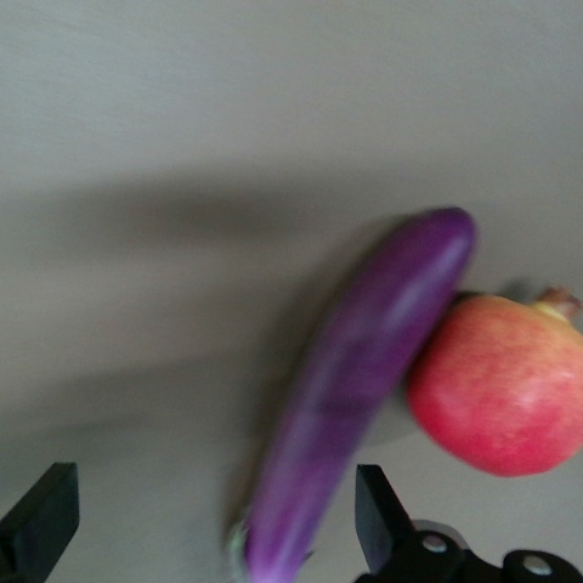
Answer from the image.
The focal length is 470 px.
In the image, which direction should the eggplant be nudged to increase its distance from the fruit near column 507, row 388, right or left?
left
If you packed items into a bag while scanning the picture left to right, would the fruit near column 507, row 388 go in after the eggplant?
yes
